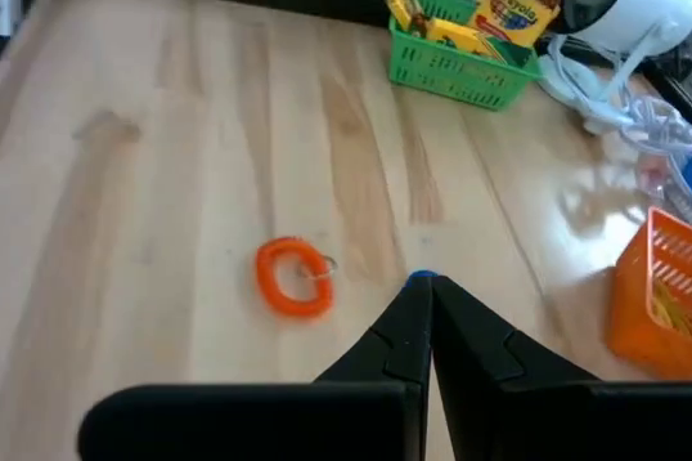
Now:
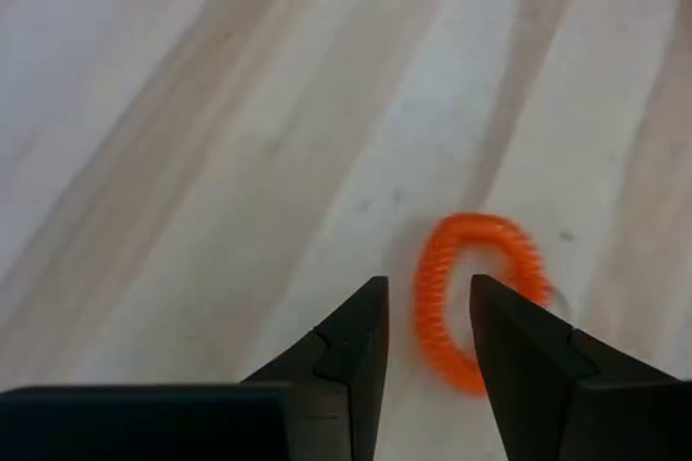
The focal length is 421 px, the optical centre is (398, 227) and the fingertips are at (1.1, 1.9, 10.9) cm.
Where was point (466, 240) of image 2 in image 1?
[274, 253]
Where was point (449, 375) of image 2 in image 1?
[297, 314]
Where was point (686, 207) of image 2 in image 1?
[369, 201]
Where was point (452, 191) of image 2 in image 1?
[256, 237]
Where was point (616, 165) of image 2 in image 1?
[330, 195]
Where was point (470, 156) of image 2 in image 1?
[257, 218]
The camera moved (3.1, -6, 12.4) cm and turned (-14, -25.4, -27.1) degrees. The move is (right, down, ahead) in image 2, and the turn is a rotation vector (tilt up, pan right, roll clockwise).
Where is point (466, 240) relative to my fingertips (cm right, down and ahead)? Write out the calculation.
Match in image 1: (274, 253)
Lens distortion: small
Corrected for the turn = (274, 253) rotated by (14, 25.4, 27.1) degrees = (484, 137)
Parallax in y = 137 - 240 = -103 px
Pixels from centre = 137 - 227 = -90 px
Depth = (focal length * move down - pixels from centre * move ahead) / parallax = (421 * (-6) - (-90) * 12.4) / (-103) = (-2526 - (-1116)) / (-103) = -1410 / (-103) = 13.7 cm
Right of the camera = (x - centre x) * depth / focal length = (466 - 398) * 13.7 / 421 = 2.2 cm
Down from the camera = (y - centre y) * depth / focal length = (240 - 227) * 13.7 / 421 = 0.4 cm
From the fingertips = (right, down, depth) - fingertips = (2.2, 0.4, 13.7) - (1.1, 1.9, 10.9) = (1.1, -1.5, 2.8) cm
Between the fingers? no
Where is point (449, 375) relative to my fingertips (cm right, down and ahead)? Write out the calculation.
Match in image 1: (297, 314)
Lens distortion: small
Corrected for the turn = (297, 314) rotated by (14, 25.4, 27.1) degrees = (477, 201)
Parallax in y = 201 - 375 = -174 px
Pixels from centre = 201 - 227 = -26 px
Depth = (focal length * move down - pixels from centre * move ahead) / parallax = (421 * (-6) - (-26) * 12.4) / (-174) = (-2526 - (-322.4)) / (-174) = -2203.6 / (-174) = 12.7 cm
Right of the camera = (x - centre x) * depth / focal length = (449 - 398) * 12.7 / 421 = 1.5 cm
Down from the camera = (y - centre y) * depth / focal length = (375 - 227) * 12.7 / 421 = 4.5 cm
From the fingertips = (right, down, depth) - fingertips = (1.5, 4.5, 12.7) - (1.1, 1.9, 10.9) = (0.4, 2.6, 1.8) cm
Between the fingers? no
